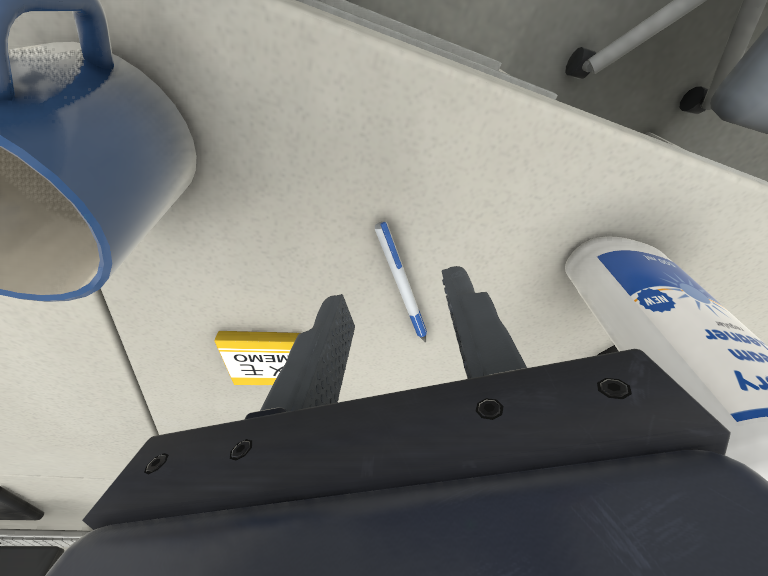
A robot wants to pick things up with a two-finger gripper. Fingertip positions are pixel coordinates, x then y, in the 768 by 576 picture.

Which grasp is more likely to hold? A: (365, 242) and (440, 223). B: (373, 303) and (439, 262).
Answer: B

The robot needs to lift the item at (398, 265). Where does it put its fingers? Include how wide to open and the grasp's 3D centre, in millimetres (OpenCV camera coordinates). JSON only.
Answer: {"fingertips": [[387, 293], [424, 283]], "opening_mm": 31, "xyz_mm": [17, 0, 258]}

